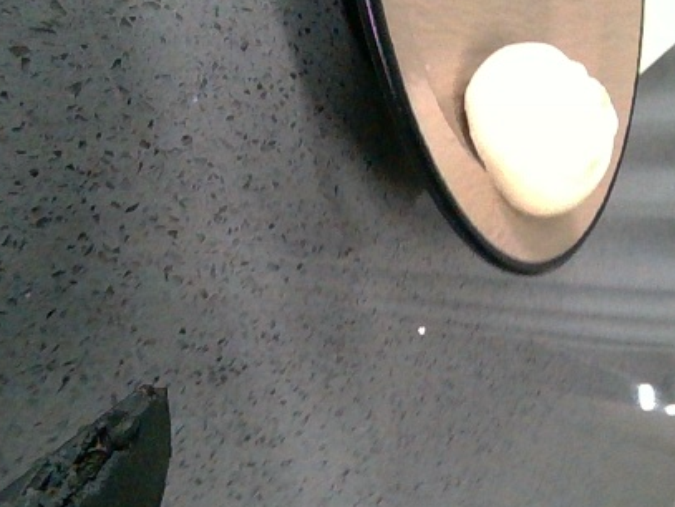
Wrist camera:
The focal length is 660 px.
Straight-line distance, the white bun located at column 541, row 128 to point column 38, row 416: 0.15 meters.
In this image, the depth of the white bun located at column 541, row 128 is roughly 0.20 meters.
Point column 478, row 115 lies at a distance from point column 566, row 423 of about 0.26 meters.
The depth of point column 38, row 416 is 0.14 meters.
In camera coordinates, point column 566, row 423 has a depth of 0.39 meters.
